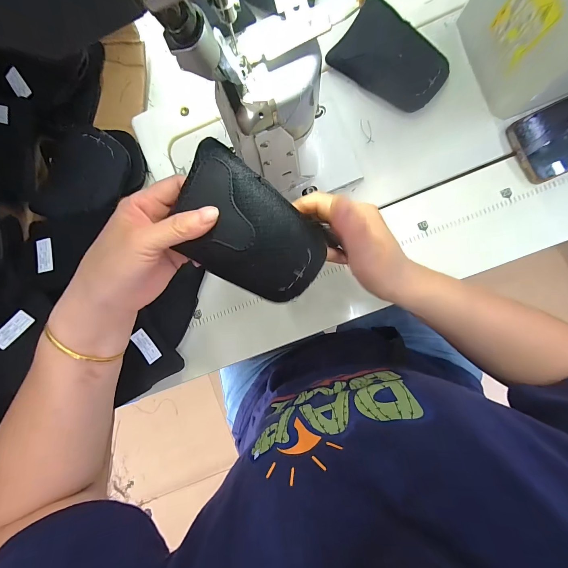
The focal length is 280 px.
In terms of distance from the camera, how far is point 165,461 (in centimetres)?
110.0

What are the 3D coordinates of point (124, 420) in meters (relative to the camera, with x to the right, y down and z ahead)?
(-0.628, 0.536, 1.094)

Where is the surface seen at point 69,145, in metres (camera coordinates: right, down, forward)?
(-0.276, -0.178, 0.356)

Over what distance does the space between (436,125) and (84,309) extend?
40.9 centimetres

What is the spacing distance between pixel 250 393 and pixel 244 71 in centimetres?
42.3

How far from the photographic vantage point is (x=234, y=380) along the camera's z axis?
490 mm

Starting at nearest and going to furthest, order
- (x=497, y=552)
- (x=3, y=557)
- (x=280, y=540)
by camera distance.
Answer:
(x=497, y=552)
(x=280, y=540)
(x=3, y=557)

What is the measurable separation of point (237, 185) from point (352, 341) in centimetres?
29.1

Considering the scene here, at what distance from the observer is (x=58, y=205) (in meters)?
0.350

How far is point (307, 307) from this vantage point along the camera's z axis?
35.3cm

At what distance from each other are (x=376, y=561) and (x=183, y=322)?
28.5cm

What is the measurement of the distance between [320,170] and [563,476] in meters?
0.322

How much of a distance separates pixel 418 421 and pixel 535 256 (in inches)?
47.02

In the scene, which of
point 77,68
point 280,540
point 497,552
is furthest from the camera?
point 77,68

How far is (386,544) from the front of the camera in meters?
0.152

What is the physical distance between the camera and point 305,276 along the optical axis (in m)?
0.235

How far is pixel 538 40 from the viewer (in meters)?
0.256

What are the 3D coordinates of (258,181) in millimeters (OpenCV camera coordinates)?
(-20, -78, 214)

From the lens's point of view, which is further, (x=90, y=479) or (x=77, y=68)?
(x=77, y=68)

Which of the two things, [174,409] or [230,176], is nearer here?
[230,176]

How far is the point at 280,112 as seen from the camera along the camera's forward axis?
0.610 feet

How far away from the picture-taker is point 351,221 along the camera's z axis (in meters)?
0.194

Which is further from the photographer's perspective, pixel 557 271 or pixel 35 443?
pixel 557 271
